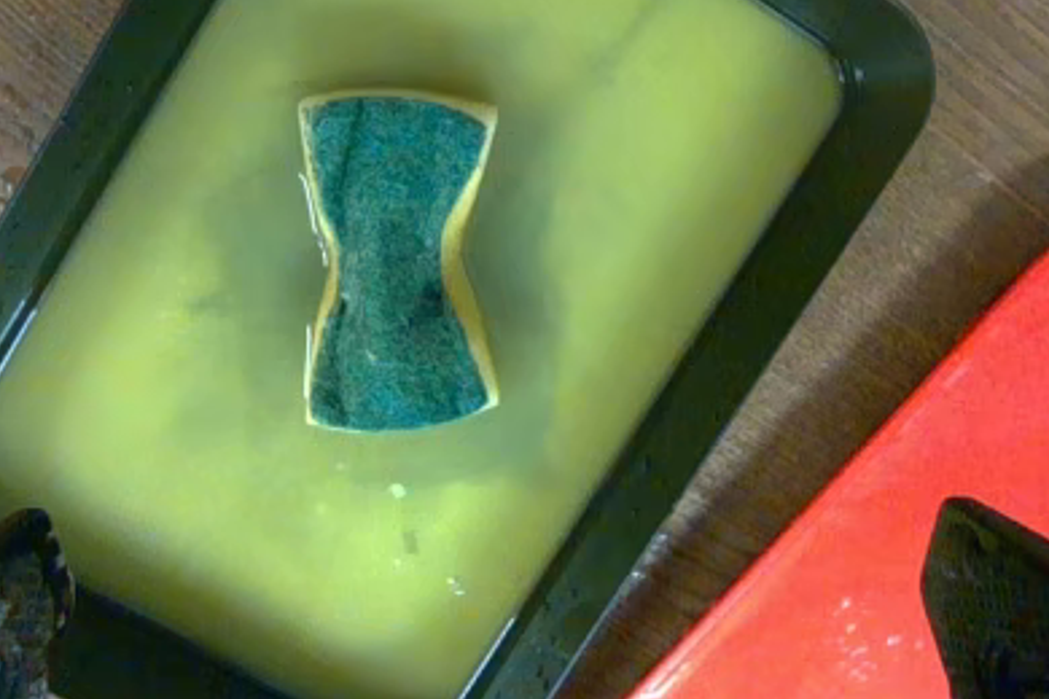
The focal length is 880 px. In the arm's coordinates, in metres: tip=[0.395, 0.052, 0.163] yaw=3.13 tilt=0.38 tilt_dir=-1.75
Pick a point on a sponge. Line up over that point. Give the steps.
Sponge: at (396, 146)
Spot straight below the gripper: (464, 325)
Gap right in the image ≈ -0.019 m
Gap up in the image ≈ 0.048 m
Image right, in the arm's axes = (cos(yaw), sin(yaw)) = (cos(3.13), sin(3.13)) = (-1.000, 0.012)
Image up, in the arm's axes = (-sin(yaw), cos(yaw)) = (-0.012, -1.000)
Move = gap right × image right + gap up × image up = -0.019 × (-1.000, 0.012) + 0.048 × (-0.012, -1.000) = (0.018, -0.048) m
Goal = tip + move = (0.395, 0.052) + (0.018, -0.048) = (0.413, 0.004) m
Length of the move = √(0.018² + (-0.048)²) = 0.051 m
Lined up before the move (within 0.02 m)? 0.051 ≥ 0.02, so no
